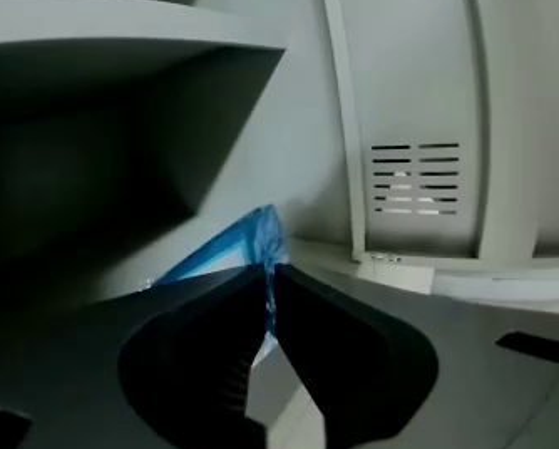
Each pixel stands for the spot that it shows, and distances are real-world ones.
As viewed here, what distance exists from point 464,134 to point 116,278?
34.4cm

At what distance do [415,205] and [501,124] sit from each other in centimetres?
8.5

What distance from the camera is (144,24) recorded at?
8.9 centimetres

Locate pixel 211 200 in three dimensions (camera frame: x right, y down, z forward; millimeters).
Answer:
(-92, -31, 339)

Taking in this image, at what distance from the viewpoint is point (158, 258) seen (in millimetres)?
282

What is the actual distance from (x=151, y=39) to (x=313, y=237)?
0.737 feet

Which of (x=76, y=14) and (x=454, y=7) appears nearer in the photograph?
(x=76, y=14)

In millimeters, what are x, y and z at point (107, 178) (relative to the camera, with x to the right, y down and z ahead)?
(-315, -69, 405)

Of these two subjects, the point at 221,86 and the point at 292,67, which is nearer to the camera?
the point at 292,67

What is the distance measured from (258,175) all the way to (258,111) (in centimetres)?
7.0

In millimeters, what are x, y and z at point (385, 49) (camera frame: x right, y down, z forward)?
(79, -119, 143)

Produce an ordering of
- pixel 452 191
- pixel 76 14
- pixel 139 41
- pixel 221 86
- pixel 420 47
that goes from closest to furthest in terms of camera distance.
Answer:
pixel 76 14 < pixel 139 41 < pixel 420 47 < pixel 452 191 < pixel 221 86

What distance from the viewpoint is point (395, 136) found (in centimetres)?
17.3

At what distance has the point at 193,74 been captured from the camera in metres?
0.253

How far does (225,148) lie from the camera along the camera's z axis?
281mm

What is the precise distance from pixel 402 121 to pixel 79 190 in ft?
1.576

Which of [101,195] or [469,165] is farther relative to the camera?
[101,195]

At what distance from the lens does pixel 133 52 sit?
117mm

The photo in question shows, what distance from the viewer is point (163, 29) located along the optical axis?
9.8cm

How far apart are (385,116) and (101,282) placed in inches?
12.56

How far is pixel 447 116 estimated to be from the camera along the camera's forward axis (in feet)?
0.479

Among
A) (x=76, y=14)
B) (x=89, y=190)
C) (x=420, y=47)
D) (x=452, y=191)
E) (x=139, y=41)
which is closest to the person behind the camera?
(x=76, y=14)

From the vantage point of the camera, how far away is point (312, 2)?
148mm
